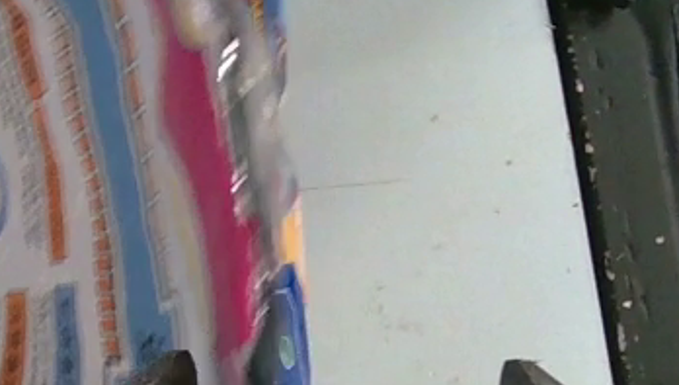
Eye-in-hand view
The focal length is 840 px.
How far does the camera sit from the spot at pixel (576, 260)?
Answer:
Looks like 43.4 centimeters.
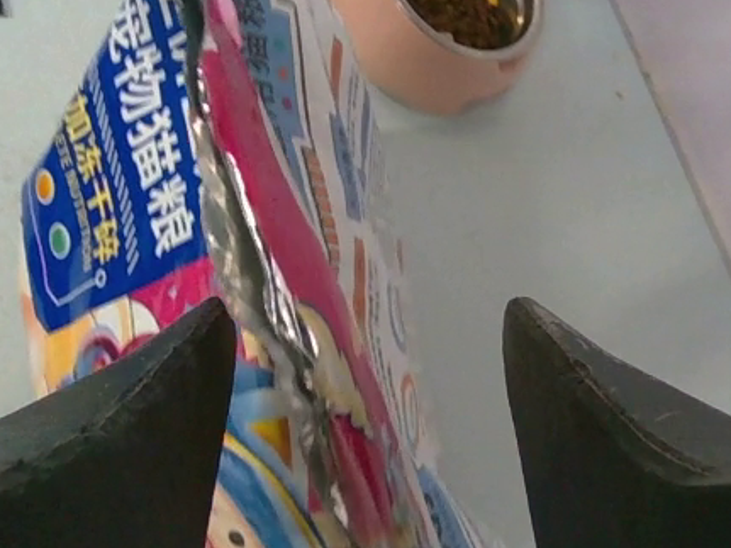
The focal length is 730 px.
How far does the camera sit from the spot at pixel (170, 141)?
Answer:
Looks like 20.7 centimeters.
